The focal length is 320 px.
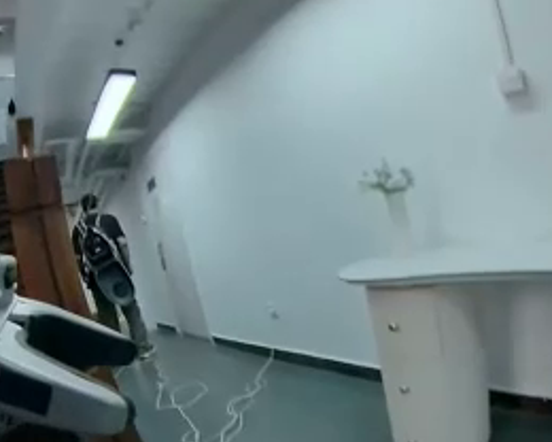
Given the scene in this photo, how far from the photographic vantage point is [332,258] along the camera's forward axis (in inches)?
71.06

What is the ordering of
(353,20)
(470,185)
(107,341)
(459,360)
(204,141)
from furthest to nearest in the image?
(204,141) > (353,20) > (470,185) > (459,360) > (107,341)

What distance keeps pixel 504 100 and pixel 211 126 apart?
208.3 centimetres

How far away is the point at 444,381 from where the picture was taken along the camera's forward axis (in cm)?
84.7

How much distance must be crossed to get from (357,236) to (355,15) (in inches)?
44.25

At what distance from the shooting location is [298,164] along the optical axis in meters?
1.918

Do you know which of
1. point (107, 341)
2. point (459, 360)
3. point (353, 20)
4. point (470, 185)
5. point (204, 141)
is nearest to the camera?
point (107, 341)

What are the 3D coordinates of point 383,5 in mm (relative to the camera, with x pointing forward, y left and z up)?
(1391, -432, 1042)

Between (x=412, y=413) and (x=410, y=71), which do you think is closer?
(x=412, y=413)

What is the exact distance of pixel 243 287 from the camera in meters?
2.571

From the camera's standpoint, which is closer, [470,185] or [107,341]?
[107,341]

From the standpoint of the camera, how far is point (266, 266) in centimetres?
229.2

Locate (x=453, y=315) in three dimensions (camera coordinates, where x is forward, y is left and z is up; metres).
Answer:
(0.836, -0.529, -0.275)

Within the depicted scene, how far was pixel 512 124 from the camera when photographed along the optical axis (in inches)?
39.70

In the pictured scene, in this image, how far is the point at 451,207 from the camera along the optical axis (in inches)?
48.72

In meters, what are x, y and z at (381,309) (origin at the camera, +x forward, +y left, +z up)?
(0.950, -0.326, -0.275)

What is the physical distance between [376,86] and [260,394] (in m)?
1.906

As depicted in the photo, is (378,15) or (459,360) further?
(378,15)

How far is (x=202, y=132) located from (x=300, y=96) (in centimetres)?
113.0

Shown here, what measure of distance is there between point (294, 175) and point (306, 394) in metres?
1.322

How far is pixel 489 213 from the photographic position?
110.8cm

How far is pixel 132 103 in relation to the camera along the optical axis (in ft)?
11.507

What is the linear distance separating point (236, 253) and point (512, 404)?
2.132 metres
